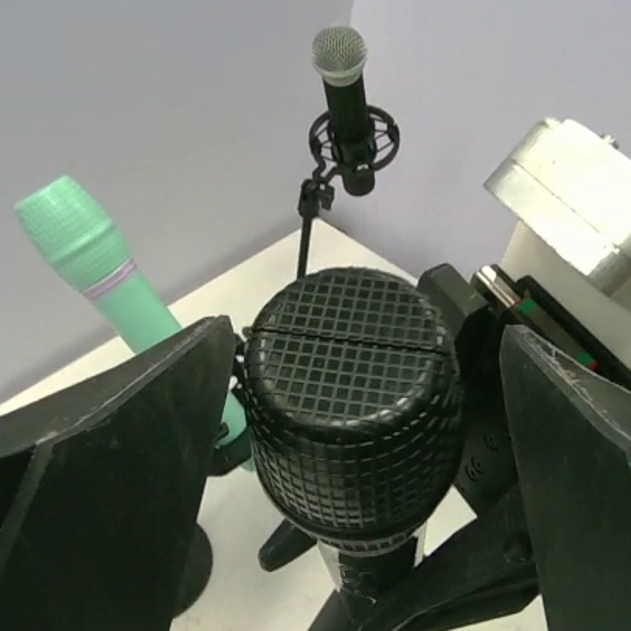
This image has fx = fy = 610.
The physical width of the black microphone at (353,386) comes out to 5 centimeters.
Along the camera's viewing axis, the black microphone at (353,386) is 12 centimeters out.
